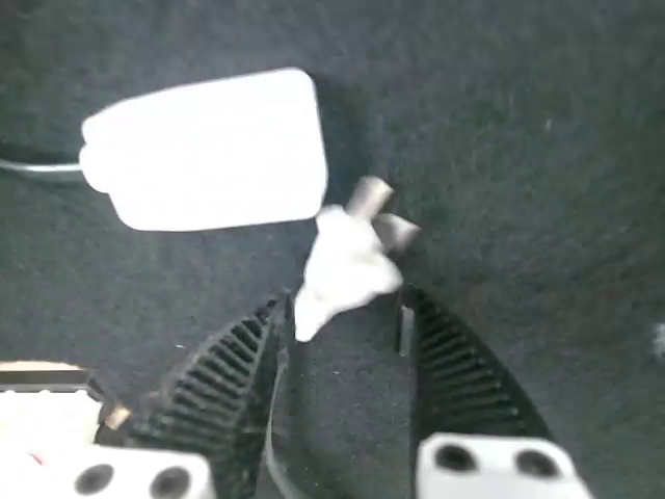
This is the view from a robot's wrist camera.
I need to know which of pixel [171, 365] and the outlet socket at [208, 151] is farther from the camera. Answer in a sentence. Pixel [171, 365] is further.
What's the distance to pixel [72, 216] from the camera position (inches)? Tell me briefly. Estimated at 5.2 inches.
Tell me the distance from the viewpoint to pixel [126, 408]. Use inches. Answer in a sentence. I'd say 6.7 inches.
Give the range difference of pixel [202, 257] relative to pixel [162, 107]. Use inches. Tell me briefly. 1.3 inches.
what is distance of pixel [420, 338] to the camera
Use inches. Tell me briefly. About 4.3 inches from the camera.
